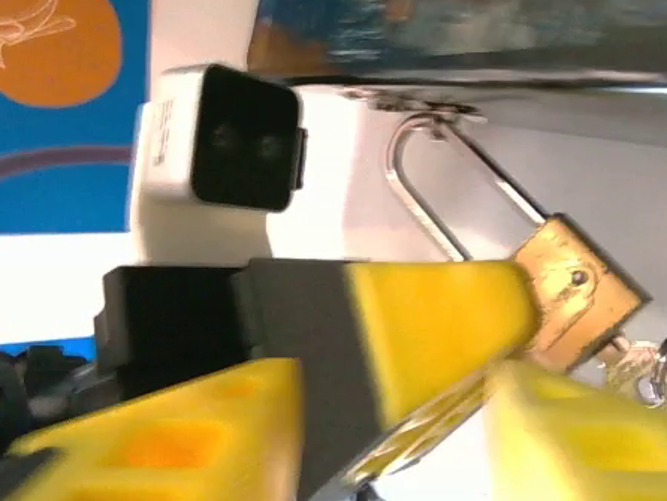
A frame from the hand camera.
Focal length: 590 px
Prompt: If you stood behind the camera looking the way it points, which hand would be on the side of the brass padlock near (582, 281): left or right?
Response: Right

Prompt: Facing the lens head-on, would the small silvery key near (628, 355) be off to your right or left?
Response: Left

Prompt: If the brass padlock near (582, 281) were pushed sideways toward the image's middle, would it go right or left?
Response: Left

